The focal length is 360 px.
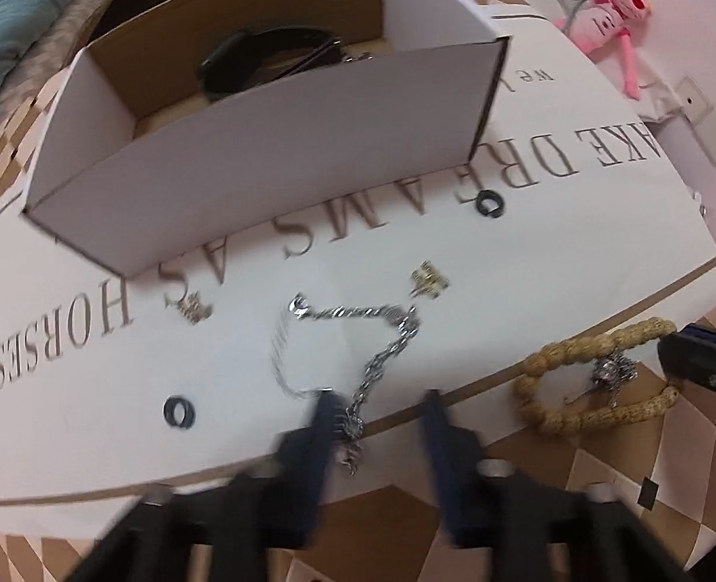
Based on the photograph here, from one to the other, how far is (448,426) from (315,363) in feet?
0.19

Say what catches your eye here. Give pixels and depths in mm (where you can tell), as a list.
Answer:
- silver chain (379, 363)
- bed cover (2, 49)
- white box (267, 153): 115 mm

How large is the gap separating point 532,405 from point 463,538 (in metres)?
0.07

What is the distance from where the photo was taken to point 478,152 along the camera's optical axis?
0.16 m

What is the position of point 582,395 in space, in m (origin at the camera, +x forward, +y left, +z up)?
(0.121, -0.091, -0.042)

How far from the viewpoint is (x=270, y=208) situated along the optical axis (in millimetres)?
146

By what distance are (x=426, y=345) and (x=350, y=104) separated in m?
0.09

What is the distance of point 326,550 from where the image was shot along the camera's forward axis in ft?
0.36

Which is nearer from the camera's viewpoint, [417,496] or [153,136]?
[153,136]

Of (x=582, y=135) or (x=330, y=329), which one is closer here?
(x=330, y=329)

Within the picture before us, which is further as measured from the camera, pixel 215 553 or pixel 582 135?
pixel 582 135

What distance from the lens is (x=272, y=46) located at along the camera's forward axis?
0.17 meters

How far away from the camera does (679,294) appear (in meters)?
0.13

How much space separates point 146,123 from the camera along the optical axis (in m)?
0.18

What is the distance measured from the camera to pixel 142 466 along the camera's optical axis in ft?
0.40

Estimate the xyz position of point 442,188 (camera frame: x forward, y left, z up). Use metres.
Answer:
(0.153, -0.037, 0.046)

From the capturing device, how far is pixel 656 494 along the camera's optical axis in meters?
0.10

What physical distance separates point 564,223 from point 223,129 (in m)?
0.14
